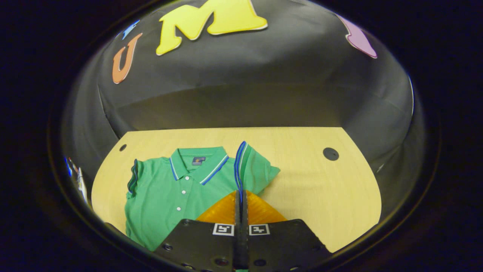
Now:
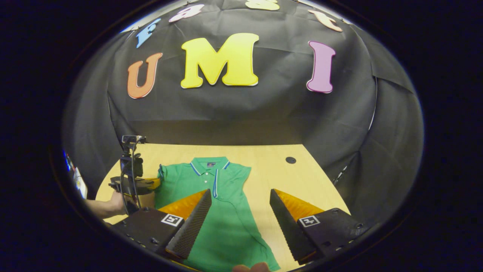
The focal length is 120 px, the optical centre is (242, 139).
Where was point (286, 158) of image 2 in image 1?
[324, 151]
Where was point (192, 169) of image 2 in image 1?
[170, 169]
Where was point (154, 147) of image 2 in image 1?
[141, 136]
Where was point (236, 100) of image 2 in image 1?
[234, 51]
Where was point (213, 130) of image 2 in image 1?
[204, 104]
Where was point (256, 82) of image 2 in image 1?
[264, 25]
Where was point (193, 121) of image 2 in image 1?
[174, 94]
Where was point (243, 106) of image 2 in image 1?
[248, 59]
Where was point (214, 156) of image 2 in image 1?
[206, 146]
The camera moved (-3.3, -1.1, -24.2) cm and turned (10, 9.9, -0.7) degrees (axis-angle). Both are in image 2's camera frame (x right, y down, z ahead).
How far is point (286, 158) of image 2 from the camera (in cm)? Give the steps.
Match in image 1: (324, 151)
Lens distortion: too large to triangulate
Estimated depth ≈ 55.6 cm
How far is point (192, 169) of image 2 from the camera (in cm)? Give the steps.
Match in image 1: (170, 169)
Lens distortion: too large to triangulate
Estimated depth ≈ 46.7 cm
